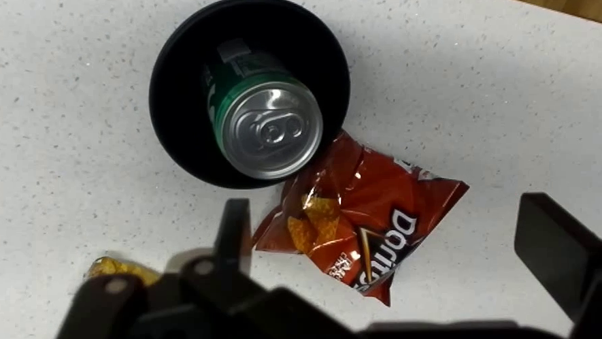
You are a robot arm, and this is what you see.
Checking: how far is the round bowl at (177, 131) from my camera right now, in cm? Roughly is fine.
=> 31 cm
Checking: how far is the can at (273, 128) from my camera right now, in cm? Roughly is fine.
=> 26 cm
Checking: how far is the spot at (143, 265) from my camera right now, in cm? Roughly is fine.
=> 41 cm
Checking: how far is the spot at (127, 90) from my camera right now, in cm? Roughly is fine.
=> 34 cm
